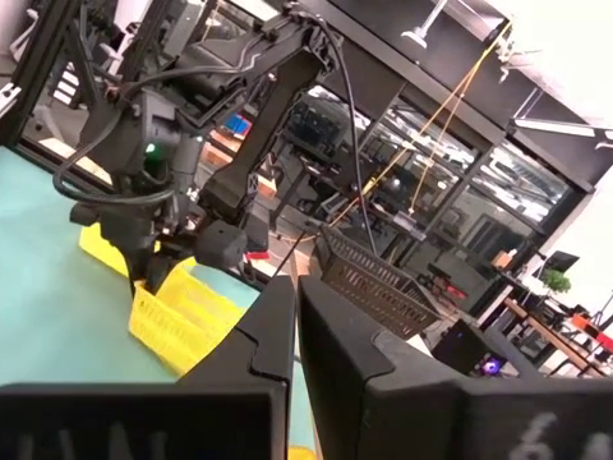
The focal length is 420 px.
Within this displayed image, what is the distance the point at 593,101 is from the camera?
4002 millimetres

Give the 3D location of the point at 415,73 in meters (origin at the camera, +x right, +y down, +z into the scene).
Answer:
(1.046, -1.516, 4.137)

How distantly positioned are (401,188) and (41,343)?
13.834 ft

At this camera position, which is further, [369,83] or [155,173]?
[369,83]

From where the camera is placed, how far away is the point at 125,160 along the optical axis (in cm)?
34.3

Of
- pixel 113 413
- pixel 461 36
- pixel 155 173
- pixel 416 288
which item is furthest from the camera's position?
pixel 461 36

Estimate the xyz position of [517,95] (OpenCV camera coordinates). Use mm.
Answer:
(2017, -1296, 4186)

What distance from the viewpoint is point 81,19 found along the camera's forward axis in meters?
0.587

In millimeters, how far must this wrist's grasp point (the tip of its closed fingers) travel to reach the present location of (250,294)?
614

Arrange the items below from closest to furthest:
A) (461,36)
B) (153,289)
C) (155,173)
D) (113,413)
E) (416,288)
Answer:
(113,413), (155,173), (153,289), (416,288), (461,36)

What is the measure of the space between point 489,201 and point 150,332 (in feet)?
14.553

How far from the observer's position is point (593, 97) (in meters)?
3.968

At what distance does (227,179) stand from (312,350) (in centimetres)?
58.9

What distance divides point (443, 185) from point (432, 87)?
0.972 metres

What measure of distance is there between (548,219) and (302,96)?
4.484 meters

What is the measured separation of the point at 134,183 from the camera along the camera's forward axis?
1.205 feet

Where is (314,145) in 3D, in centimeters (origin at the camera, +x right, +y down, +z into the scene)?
(7.2, -84.1, 415.0)

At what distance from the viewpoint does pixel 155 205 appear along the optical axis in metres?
0.379

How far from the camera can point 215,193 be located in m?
0.657

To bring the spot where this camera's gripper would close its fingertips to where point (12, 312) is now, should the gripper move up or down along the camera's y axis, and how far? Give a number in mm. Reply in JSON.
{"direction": "down", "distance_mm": 60}

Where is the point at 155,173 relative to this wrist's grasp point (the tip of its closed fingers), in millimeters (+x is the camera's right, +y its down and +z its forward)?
(-143, -72, 271)

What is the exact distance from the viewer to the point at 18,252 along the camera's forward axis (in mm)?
441

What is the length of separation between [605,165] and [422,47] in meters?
2.115

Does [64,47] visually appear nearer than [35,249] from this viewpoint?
No

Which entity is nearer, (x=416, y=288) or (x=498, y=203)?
(x=416, y=288)

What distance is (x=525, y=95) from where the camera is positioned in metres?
4.182

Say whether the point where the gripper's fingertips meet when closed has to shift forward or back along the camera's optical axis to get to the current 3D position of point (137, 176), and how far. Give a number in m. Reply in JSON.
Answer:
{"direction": "forward", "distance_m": 0.250}
